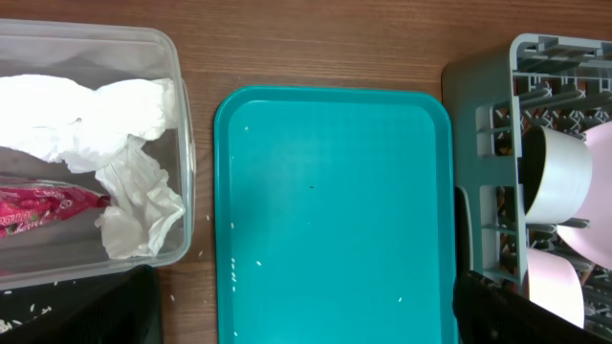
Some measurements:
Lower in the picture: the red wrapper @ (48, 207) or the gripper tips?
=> The gripper tips are lower in the picture.
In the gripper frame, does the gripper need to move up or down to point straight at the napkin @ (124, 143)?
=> For pointing at the napkin @ (124, 143), the required vertical shift in the gripper's own frame is down.
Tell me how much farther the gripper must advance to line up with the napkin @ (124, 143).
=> 20.6 centimetres forward.
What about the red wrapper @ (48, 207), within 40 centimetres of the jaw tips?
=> yes
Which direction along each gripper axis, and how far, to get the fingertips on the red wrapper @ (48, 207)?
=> Move 20.5 centimetres left, 6.0 centimetres down and 13.6 centimetres forward.
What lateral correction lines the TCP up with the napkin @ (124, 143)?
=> Something like 17.4 centimetres left.
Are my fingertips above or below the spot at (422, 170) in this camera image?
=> The fingertips appear below the spot at (422, 170) in the camera image.
